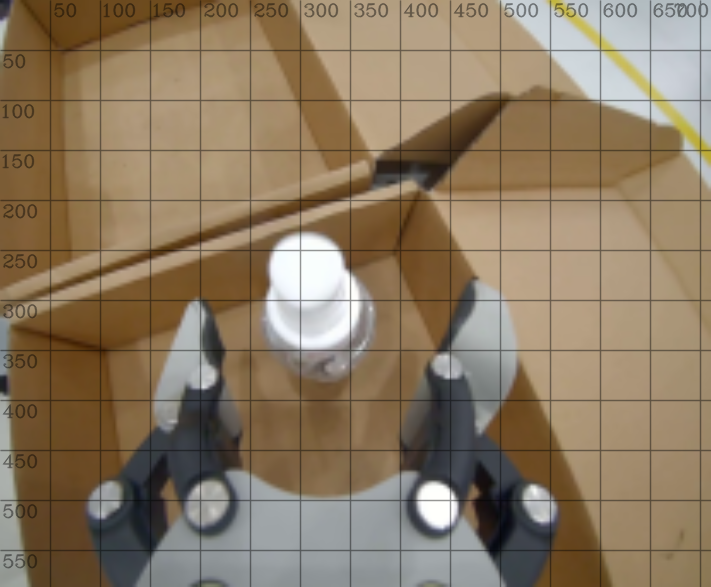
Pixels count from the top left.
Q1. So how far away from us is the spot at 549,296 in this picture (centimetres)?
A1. 16

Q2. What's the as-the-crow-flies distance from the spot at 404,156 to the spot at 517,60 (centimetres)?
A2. 25

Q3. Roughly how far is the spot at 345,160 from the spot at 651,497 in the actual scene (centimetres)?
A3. 23

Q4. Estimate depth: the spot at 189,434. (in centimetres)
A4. 7

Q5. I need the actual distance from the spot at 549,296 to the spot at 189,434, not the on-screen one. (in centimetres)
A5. 17

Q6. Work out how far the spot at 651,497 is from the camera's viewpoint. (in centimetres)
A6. 13

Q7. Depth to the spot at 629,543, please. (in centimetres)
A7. 12

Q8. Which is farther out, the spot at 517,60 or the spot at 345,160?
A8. spot at 517,60

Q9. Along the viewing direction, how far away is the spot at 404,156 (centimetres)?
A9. 16

